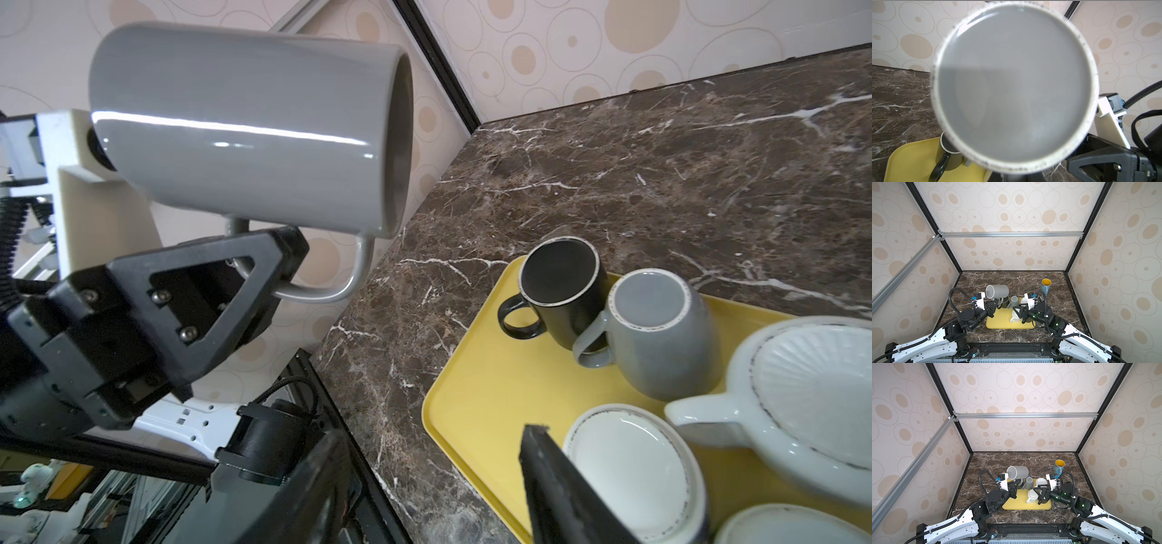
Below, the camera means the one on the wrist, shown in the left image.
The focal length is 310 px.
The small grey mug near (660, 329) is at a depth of 21 centimeters.
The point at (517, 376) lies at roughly 37 centimeters from the camera.
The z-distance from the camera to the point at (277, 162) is 12 centimeters.
